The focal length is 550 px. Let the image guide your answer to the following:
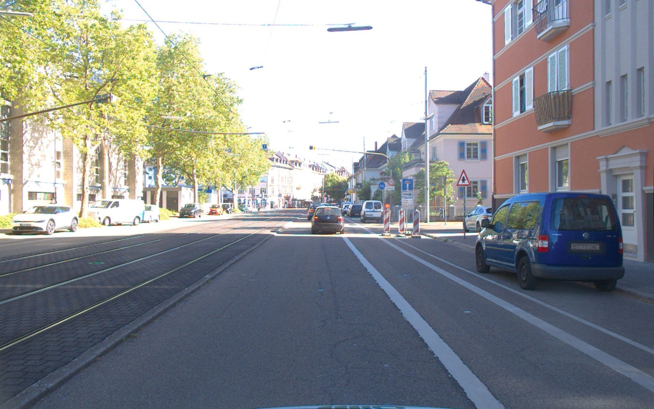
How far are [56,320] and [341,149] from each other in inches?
1524

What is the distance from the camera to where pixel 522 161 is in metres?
23.0

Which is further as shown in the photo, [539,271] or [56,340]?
[539,271]

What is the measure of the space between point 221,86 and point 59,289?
147ft

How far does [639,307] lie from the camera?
8.66m

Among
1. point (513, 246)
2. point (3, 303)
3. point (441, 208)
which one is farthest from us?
point (441, 208)

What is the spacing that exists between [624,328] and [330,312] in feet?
12.7

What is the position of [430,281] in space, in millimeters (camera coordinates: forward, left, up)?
(11250, -2010, -1565)

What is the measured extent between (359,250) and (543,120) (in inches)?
305

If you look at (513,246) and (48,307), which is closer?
(48,307)

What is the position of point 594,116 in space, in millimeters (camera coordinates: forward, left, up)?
(16660, -7933, 2438)

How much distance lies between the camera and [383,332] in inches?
260

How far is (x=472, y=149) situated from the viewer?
1836 inches

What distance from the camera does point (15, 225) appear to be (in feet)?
110

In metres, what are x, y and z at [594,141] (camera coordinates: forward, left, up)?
(16.72, -7.96, 1.73)

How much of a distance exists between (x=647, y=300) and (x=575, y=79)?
10.3 metres

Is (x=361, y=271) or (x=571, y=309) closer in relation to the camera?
(x=571, y=309)

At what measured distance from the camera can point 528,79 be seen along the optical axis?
21.6 meters

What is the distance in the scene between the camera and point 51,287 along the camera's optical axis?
9646 mm

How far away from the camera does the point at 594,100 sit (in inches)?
657

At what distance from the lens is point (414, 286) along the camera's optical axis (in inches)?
410

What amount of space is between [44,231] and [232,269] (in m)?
20.7

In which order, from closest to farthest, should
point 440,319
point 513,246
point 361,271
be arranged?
point 440,319, point 513,246, point 361,271
